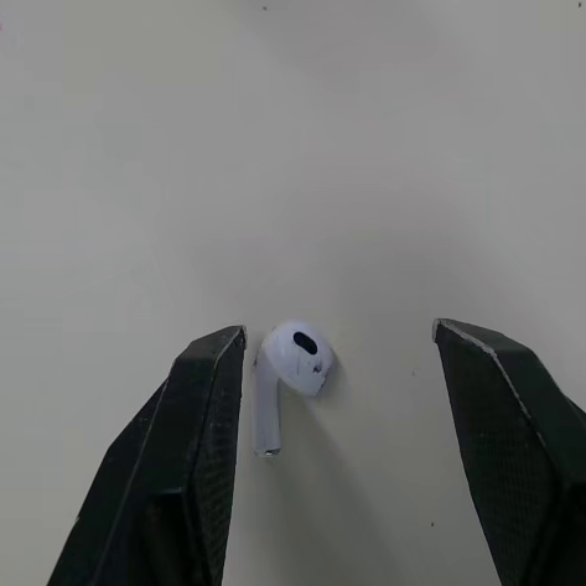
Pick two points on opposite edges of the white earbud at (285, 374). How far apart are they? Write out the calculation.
Actual size ≈ 2.5 cm
Opposite edges: (252, 425), (314, 330)
Size in the image = sqrt((314 - 252)^2 + (425 - 330)^2) = 113 px
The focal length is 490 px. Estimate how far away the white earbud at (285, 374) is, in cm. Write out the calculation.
Depth = focal length * actual size / size in the image = 490 * 2.5 / 113 = 10.8 cm
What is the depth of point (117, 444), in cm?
6.6
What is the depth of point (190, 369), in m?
0.076
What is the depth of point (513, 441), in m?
0.067
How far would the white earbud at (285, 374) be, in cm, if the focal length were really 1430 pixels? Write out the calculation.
Depth = focal length * actual size / size in the image = 1430 * 2.5 / 113 = 31.6 cm
